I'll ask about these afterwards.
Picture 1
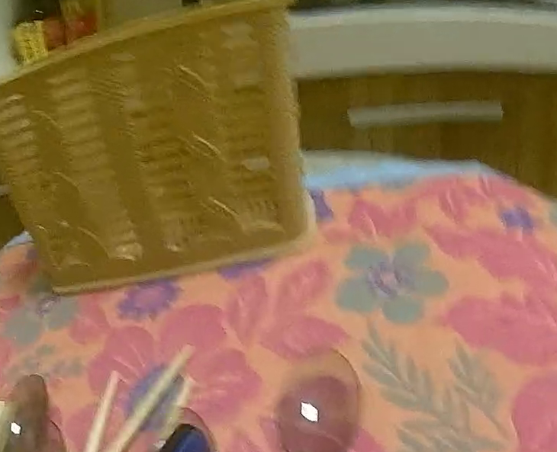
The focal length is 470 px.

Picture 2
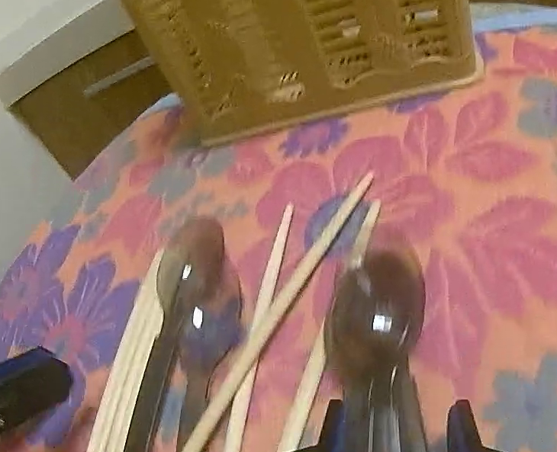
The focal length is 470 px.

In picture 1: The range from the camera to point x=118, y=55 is 8.4 inches.
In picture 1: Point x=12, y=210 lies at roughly 20.7 inches from the camera.
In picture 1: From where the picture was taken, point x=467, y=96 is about 15.7 inches away.
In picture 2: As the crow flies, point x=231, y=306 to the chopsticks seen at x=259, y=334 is 1.0 inches.
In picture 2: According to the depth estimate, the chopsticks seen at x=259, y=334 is 7.2 inches from the camera.
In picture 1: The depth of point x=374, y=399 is 7.1 inches.
